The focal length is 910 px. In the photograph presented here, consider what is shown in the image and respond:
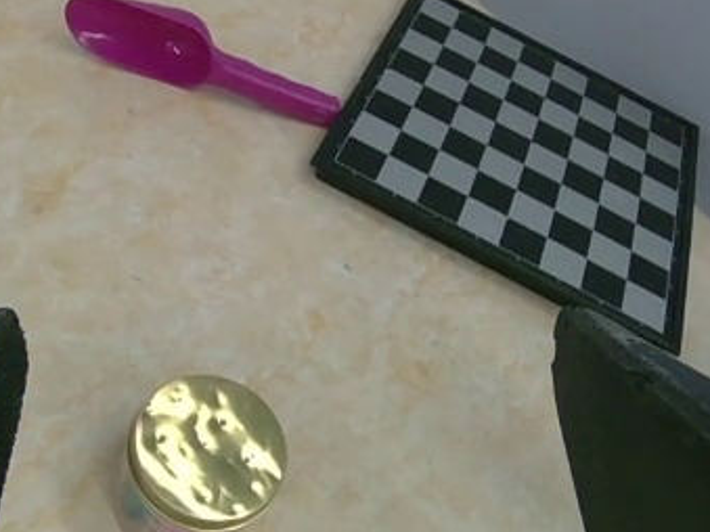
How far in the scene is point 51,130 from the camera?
25.51 inches

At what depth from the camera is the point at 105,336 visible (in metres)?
0.564

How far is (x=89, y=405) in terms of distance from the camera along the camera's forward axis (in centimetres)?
53.3

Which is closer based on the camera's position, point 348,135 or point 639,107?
point 348,135

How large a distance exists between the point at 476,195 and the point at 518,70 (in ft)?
0.648

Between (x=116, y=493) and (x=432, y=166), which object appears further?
(x=432, y=166)

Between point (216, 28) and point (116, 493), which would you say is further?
point (216, 28)

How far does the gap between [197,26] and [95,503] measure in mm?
374

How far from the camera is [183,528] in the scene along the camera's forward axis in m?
0.454

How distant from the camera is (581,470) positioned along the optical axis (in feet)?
0.451

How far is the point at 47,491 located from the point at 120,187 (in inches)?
9.15

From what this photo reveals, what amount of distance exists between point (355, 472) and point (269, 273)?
153mm

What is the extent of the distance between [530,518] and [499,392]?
9.1 cm

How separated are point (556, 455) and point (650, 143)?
370mm

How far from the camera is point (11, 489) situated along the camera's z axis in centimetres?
48.8

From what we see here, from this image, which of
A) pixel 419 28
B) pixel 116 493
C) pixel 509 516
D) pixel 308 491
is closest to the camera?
pixel 116 493

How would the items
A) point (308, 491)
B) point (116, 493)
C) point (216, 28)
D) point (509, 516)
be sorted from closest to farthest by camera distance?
point (116, 493)
point (308, 491)
point (509, 516)
point (216, 28)

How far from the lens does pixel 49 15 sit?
2.360ft

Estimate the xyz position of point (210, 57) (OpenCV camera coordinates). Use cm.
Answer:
(-11.5, -16.5, 70.2)

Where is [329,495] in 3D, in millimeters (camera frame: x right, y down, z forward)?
(-16, 138, 556)

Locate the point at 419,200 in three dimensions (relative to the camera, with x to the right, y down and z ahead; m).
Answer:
(0.049, -0.052, 0.713)

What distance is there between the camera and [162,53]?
2.298ft

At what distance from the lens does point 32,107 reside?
0.654 metres
